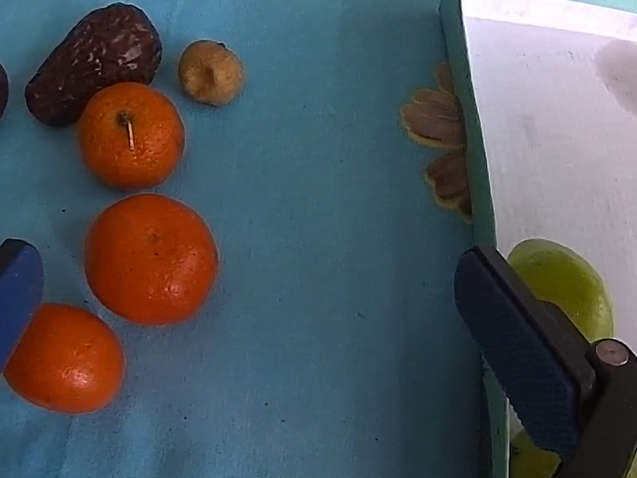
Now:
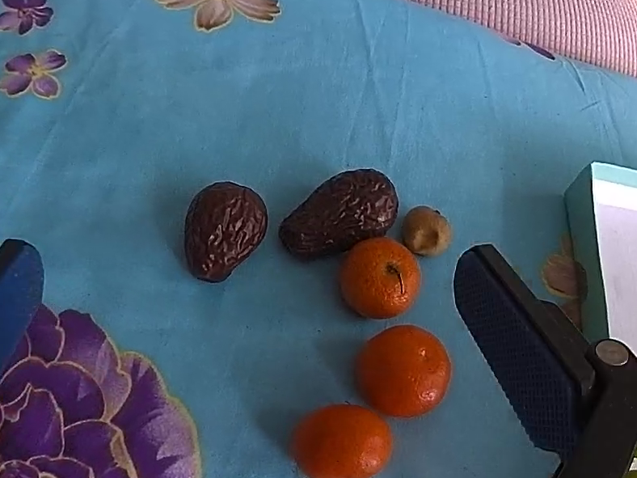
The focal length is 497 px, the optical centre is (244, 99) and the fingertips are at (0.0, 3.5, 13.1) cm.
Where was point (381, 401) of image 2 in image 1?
[105, 299]
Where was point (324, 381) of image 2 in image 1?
[66, 273]
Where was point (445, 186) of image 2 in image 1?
[254, 16]
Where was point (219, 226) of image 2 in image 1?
out of view
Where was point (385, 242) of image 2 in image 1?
[123, 86]
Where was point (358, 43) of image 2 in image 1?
out of view
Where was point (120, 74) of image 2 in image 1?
out of view
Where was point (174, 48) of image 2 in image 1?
out of view
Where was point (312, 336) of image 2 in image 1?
[54, 217]
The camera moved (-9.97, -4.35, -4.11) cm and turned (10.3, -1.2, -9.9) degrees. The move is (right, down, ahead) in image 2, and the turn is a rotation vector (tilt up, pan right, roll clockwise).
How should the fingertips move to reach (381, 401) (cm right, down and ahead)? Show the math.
Same point in image 1: (105, 299)
Lens distortion: too large to triangulate
Estimated depth ≈ 15.9 cm
Right of the camera ≈ 5.2 cm
Down from the camera ≈ 11.5 cm
Offset = (right, down, depth) − fingertips = (5.2, 11.5, 15.9) − (0.0, 3.5, 13.1) = (5.2, 8.0, 2.8) cm
Between the fingers? no
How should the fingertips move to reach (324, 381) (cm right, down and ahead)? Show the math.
Same point in image 1: (66, 273)
Lens distortion: too large to triangulate
Estimated depth ≈ 17.9 cm
Right of the camera ≈ 3.3 cm
Down from the camera ≈ 11.6 cm
Offset = (right, down, depth) − fingertips = (3.3, 11.6, 17.9) − (0.0, 3.5, 13.1) = (3.3, 8.1, 4.8) cm
Between the fingers? no
